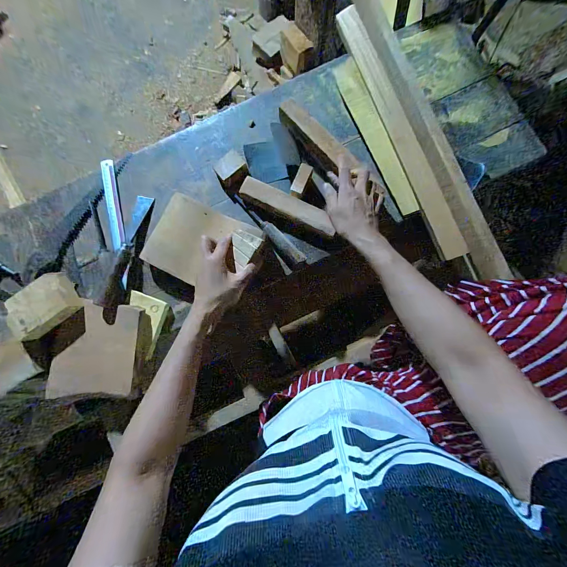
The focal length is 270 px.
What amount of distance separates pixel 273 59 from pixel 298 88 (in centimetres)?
89.8

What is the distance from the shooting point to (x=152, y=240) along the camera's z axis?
1.843 ft

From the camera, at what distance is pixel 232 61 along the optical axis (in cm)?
143.5

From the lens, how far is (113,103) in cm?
141.1

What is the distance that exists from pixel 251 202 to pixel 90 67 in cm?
159.9

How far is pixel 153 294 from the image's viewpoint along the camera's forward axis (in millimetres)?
607

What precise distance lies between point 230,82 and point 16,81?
110.2cm

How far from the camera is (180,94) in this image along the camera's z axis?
1435 millimetres

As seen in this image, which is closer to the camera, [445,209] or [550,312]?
[550,312]

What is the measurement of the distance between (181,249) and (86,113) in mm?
1453

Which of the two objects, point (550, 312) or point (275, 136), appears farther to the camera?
point (275, 136)

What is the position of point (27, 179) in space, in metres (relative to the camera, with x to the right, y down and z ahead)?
(-1.413, -0.572, 1.486)

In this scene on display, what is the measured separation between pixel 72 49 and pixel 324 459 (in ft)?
7.251

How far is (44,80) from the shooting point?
4.629 feet

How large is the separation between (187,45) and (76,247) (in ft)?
4.813

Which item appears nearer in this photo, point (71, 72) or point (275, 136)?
point (275, 136)

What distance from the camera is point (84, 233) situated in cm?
61.1

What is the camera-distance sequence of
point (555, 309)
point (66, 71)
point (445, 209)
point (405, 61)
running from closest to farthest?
1. point (555, 309)
2. point (445, 209)
3. point (405, 61)
4. point (66, 71)

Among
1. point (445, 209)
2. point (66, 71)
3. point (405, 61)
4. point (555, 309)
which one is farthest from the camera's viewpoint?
point (66, 71)

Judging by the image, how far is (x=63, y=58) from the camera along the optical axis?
1.433 m

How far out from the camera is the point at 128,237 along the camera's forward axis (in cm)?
58.5

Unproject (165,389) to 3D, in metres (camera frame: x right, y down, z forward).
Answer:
(-0.153, 0.137, 0.348)

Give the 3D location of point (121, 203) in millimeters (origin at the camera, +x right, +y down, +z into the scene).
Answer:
(-370, -181, 613)
